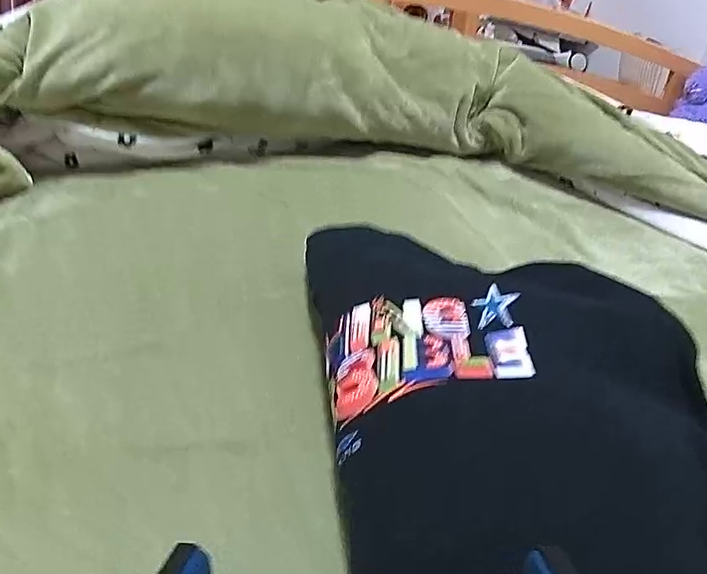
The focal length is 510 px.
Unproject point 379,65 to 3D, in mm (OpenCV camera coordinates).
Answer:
(32, -309, 663)

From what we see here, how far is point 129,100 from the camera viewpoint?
0.58 m

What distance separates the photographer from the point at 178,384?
336 millimetres

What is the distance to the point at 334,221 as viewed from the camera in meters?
0.54

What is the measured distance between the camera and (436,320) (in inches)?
12.64

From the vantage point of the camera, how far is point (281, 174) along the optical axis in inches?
24.74

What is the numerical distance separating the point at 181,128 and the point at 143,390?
1.354 ft

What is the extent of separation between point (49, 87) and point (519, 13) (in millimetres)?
933

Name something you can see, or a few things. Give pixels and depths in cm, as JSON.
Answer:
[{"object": "green-blanketed bed", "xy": [1, 381], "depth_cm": 32.6}, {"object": "dark sweatshirt", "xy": [527, 473], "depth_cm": 23.2}]

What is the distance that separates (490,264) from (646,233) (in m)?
0.31

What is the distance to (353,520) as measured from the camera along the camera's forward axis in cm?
23.4

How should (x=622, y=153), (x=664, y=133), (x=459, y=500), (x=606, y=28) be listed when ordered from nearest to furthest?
(x=459, y=500)
(x=622, y=153)
(x=664, y=133)
(x=606, y=28)

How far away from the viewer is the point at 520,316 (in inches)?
12.95

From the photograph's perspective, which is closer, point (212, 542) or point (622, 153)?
point (212, 542)

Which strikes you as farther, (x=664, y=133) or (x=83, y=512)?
(x=664, y=133)

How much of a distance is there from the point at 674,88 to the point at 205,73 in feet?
4.00

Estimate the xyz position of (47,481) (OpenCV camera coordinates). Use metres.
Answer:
(-0.191, 0.107, 0.260)

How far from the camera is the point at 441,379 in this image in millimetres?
275
